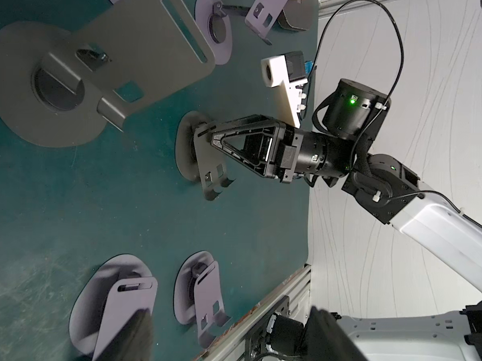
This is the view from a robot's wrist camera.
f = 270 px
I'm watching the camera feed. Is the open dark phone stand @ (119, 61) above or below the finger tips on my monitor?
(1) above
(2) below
1
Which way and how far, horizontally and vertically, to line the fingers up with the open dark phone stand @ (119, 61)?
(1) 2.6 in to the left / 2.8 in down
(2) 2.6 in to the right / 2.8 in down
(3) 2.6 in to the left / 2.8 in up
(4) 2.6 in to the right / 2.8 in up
3
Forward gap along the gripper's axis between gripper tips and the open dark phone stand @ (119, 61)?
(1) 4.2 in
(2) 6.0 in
1
